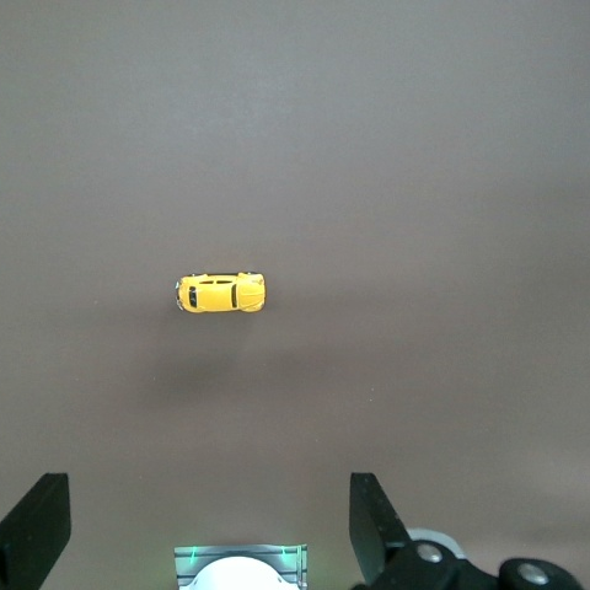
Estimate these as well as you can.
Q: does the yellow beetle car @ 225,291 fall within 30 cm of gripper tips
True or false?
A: False
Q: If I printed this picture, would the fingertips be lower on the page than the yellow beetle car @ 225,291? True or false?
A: True
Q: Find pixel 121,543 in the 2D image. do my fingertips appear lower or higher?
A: Higher
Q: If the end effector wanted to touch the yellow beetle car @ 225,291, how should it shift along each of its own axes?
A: Left: 0.9 cm / up: 3.6 cm / forward: 41.3 cm
